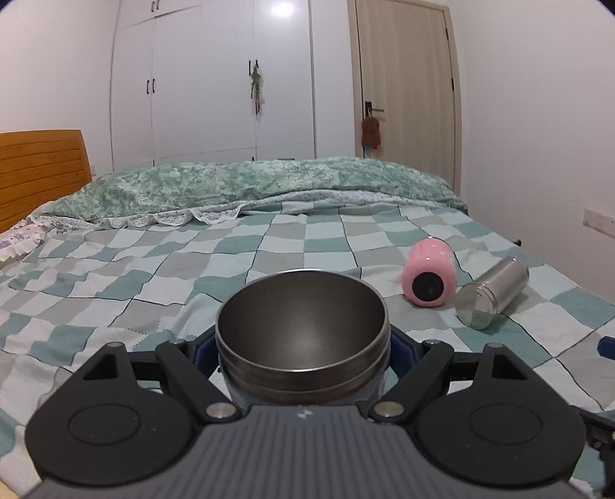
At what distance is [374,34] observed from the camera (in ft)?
5.74

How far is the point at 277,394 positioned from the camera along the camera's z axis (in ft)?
0.32

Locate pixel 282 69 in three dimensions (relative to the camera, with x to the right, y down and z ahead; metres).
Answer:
(-0.176, -1.424, 1.851)

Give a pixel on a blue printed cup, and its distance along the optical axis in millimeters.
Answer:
(302, 346), 151 millimeters

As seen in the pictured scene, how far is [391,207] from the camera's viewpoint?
91.6 centimetres

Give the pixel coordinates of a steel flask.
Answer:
(492,292)

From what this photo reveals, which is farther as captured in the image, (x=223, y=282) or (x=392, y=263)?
(x=392, y=263)

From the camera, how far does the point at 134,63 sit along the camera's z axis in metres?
1.72

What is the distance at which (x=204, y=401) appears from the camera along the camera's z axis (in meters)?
0.06

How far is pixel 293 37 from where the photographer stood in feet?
5.75

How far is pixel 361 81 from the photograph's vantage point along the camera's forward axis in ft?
6.24

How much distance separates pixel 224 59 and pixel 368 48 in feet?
3.73

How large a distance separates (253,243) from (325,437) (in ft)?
2.05

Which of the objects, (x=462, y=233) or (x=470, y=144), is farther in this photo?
(x=470, y=144)

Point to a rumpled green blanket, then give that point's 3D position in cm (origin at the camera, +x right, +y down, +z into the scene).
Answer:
[250, 184], at (-19.6, -25.2, 98.4)

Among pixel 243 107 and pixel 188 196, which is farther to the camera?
pixel 243 107

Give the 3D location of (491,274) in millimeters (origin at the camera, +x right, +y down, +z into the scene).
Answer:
(263, 26, 346)

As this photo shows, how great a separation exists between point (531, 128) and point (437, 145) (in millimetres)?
907

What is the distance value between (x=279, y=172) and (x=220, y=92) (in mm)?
1420

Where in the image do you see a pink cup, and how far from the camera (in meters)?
(429, 276), 0.376 meters

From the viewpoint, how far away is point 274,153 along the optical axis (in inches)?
82.05
